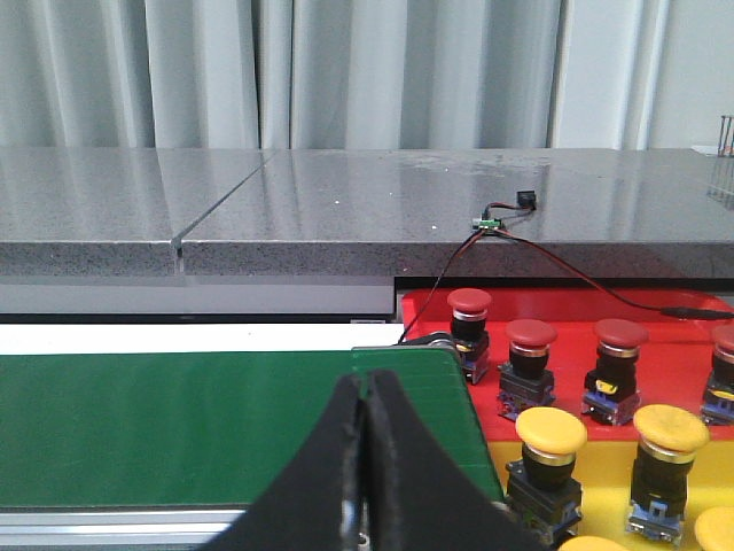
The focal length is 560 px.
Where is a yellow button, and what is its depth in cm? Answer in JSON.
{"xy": [548, 429], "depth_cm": 31.1}
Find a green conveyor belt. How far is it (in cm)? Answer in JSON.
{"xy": [103, 429], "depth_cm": 33.0}
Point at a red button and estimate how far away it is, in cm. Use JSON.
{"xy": [623, 333], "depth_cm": 41.6}
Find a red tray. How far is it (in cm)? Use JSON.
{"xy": [673, 364], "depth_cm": 52.2}
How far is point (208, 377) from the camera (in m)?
0.38
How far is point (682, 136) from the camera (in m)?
1.17
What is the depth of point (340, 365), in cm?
39.4
